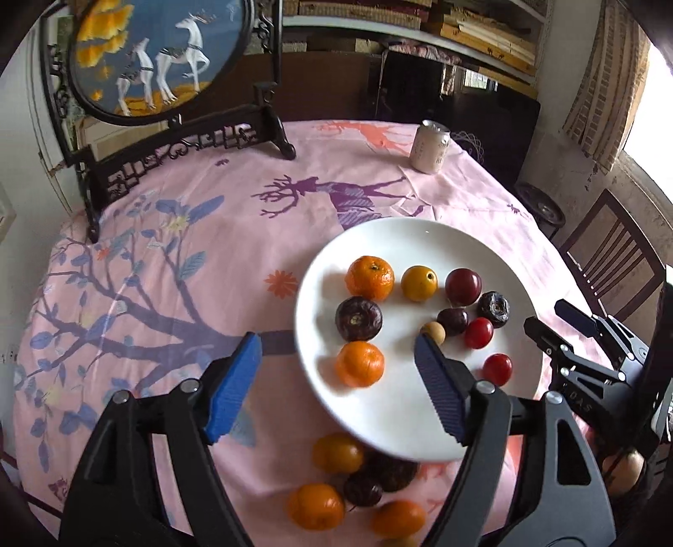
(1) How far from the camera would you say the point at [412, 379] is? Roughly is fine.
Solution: About 0.20m.
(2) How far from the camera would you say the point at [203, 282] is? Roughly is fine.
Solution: About 0.25m.
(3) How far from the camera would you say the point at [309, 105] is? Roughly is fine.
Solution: About 0.95m.
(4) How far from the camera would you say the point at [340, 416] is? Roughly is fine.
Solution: About 0.16m.
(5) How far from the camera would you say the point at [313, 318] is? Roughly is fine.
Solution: About 0.22m.
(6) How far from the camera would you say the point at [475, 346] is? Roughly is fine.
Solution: About 0.21m.
